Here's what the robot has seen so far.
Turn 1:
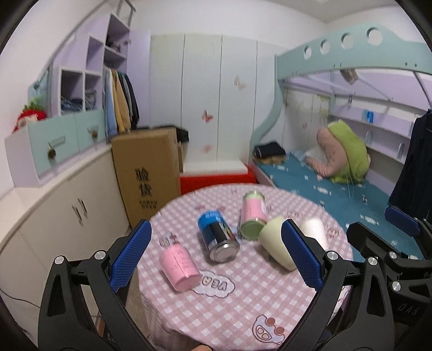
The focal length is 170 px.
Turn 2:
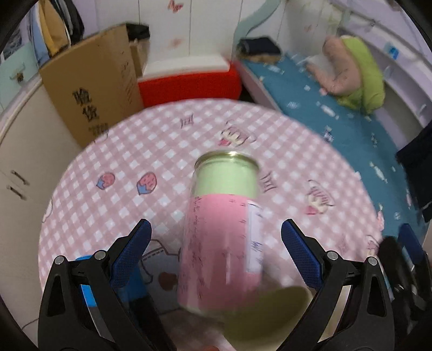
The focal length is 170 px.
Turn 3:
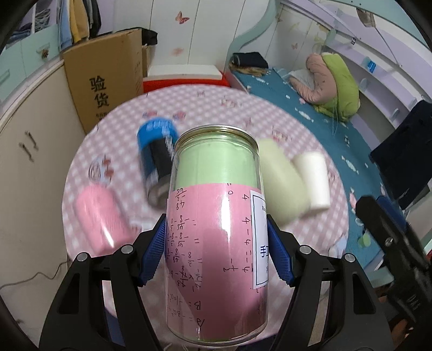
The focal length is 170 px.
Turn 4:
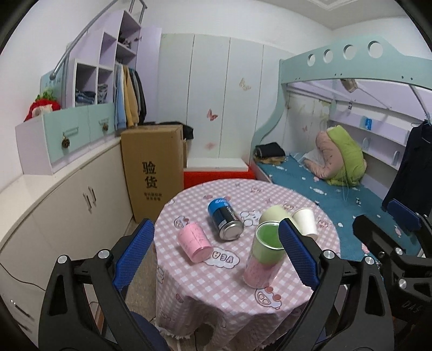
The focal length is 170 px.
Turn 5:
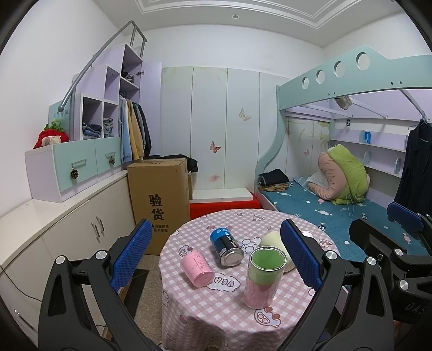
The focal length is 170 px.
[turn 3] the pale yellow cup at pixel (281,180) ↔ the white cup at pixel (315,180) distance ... 7.2 cm
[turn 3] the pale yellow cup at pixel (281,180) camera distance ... 18.6 cm
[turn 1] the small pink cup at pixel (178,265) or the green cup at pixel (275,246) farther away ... the green cup
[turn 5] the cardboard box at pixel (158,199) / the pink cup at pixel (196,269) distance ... 96.2 cm
